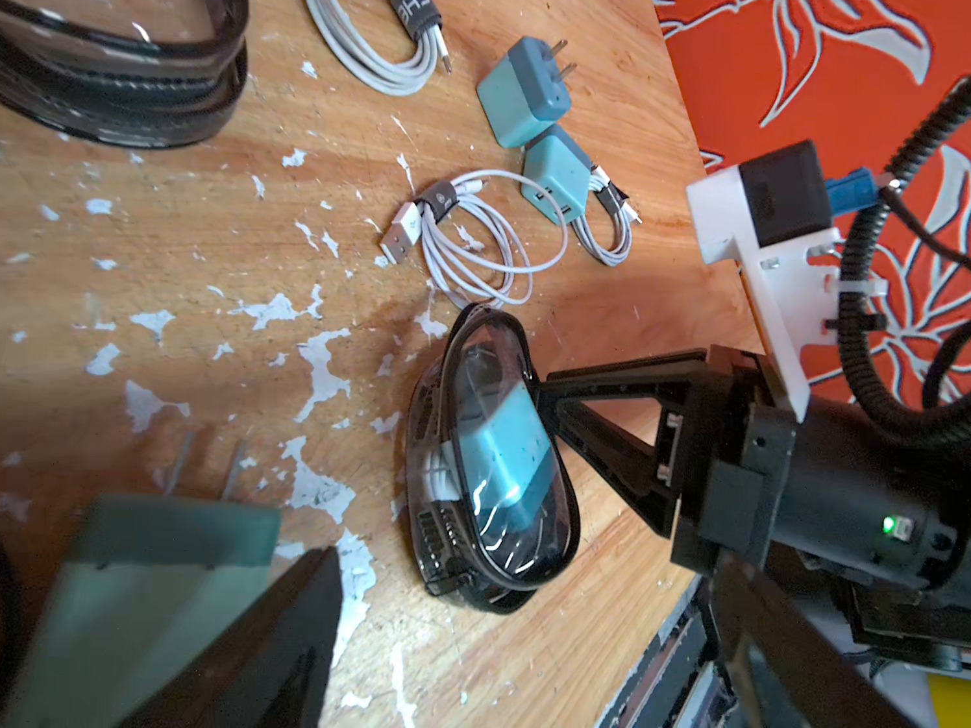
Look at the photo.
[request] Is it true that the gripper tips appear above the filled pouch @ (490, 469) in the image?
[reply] no
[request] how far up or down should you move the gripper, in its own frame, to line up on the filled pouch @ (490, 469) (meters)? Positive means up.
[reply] -0.024
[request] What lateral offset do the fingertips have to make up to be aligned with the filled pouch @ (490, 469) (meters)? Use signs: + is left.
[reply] 0.015
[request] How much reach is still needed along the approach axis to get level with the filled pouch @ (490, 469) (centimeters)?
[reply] 5.4
